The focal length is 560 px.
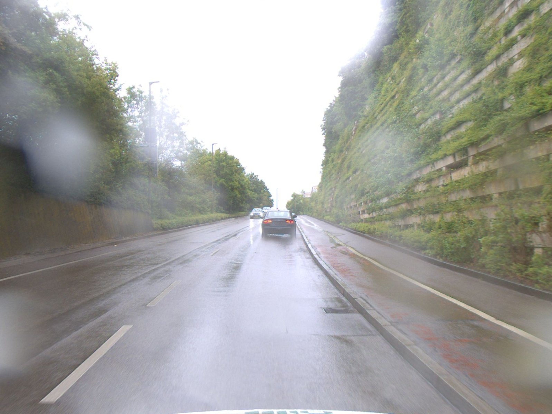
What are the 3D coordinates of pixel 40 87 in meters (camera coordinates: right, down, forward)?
(-5.67, -2.74, 13.25)

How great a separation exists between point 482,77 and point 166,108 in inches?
981

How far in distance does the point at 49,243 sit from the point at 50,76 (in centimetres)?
527

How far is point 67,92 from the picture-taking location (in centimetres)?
1371

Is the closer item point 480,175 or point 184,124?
point 480,175

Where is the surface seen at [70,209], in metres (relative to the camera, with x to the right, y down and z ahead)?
(-7.14, 0.09, 19.21)

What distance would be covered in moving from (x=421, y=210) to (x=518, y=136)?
7439 millimetres

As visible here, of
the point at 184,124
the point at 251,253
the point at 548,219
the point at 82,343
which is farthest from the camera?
the point at 184,124

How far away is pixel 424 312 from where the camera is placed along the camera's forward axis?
24.6 feet

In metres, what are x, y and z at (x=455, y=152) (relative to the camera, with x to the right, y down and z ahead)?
(5.59, -1.62, 17.56)

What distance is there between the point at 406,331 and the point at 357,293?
2.82 meters

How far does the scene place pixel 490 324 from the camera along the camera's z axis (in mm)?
6747

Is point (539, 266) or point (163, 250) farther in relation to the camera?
point (163, 250)

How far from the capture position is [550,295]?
27.2ft

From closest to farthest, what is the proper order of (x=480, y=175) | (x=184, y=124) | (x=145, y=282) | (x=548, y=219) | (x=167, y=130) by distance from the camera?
(x=548, y=219) → (x=145, y=282) → (x=480, y=175) → (x=184, y=124) → (x=167, y=130)

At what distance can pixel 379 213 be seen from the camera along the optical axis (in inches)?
1162

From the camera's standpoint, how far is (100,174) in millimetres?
23164

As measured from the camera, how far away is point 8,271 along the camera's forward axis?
12429mm

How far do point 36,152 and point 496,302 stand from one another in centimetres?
1485

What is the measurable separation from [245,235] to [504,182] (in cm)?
1716

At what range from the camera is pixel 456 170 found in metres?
17.1

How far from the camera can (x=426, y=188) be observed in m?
20.7
